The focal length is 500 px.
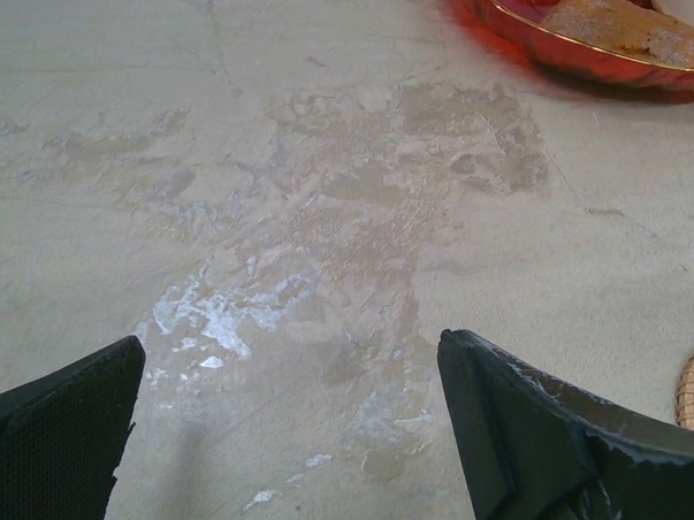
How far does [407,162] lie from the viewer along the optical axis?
0.821 feet

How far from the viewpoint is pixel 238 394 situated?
0.605 feet

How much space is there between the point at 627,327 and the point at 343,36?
222 millimetres

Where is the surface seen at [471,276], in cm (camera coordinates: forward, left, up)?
(21.8, -5.4, -0.7)

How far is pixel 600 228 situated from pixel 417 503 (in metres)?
0.152

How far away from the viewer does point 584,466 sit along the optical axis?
7.2cm

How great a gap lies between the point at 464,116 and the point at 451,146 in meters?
0.024

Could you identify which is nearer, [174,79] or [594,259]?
[594,259]

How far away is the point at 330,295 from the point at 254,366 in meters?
0.043

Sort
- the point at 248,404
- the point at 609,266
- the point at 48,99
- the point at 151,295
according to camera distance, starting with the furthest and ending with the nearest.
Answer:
the point at 48,99
the point at 609,266
the point at 151,295
the point at 248,404

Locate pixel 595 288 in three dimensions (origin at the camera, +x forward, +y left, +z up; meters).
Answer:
(0.219, -0.108, -0.012)

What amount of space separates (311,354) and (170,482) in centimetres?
6.7

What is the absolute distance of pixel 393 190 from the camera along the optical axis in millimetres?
241

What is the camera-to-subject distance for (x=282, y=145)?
0.251 meters

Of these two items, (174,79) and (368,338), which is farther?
(174,79)

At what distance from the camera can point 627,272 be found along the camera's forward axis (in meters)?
0.225

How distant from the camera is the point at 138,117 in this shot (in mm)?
256

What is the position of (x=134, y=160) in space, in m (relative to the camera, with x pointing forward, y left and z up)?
(0.240, 0.106, 0.049)

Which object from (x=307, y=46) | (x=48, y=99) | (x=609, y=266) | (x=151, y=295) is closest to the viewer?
(x=151, y=295)

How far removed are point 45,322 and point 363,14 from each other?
0.255 metres

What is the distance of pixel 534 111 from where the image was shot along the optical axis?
276 millimetres

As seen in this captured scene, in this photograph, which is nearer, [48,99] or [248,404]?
[248,404]

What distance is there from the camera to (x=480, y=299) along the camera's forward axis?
212mm
